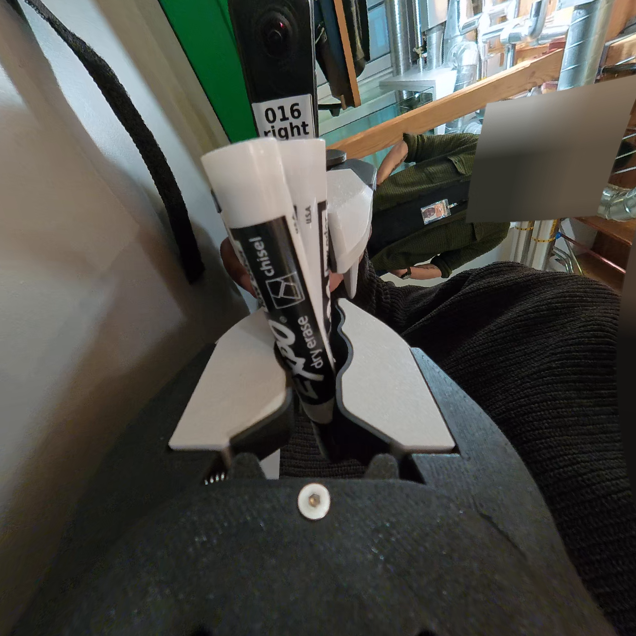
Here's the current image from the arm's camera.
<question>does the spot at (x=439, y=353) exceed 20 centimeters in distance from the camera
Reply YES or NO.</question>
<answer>YES</answer>
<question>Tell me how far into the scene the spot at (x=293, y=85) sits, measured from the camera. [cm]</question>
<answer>16.5 centimeters</answer>
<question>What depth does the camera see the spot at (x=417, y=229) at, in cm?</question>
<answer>122.9 centimeters</answer>
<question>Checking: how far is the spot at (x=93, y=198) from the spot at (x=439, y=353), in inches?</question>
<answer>12.3 inches</answer>
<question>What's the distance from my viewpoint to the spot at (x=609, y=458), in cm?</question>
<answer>17.7 centimeters</answer>
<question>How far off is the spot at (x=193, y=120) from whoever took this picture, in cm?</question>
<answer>23.9 centimeters</answer>
